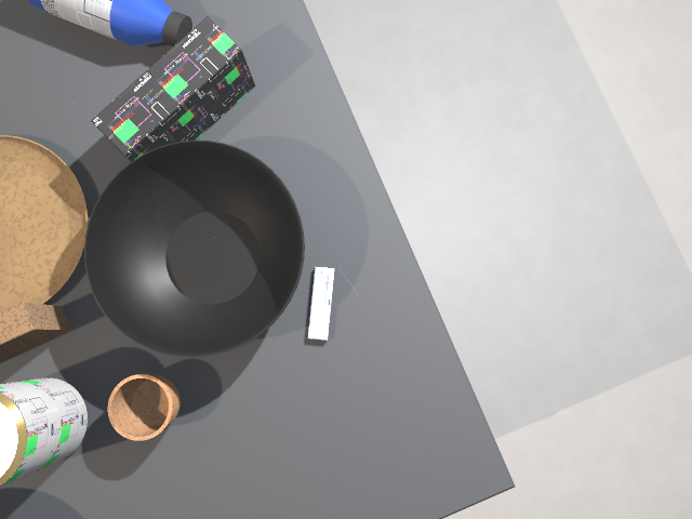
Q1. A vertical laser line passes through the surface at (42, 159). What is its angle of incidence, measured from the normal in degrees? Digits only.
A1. 21

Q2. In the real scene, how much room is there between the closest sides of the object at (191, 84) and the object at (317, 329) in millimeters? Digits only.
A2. 163

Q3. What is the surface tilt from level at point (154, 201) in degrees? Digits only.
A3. 43

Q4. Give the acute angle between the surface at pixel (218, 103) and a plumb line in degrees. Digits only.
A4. 0

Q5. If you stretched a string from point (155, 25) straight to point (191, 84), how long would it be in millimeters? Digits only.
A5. 88

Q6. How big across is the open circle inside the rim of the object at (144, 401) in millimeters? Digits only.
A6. 47

